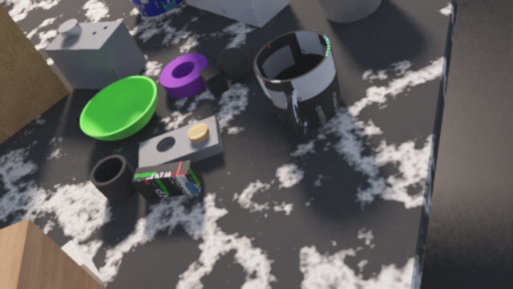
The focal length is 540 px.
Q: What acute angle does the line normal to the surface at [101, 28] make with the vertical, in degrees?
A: 2°
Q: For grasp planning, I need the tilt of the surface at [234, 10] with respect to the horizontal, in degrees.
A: 90°
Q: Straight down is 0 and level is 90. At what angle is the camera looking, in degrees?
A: 48°
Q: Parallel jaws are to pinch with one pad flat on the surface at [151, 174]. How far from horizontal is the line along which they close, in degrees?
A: 89°
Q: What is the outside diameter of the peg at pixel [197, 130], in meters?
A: 0.024 m
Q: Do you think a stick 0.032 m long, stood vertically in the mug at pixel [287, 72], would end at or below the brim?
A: yes
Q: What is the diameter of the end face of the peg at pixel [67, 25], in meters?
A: 0.029 m
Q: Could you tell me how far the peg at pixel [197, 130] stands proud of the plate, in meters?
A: 0.007 m
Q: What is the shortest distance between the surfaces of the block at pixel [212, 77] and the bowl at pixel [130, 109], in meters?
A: 0.054 m
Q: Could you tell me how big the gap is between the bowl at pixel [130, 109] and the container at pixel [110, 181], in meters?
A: 0.039 m
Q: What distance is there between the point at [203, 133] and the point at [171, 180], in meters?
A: 0.068 m
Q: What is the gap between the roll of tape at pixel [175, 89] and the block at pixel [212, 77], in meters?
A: 0.006 m
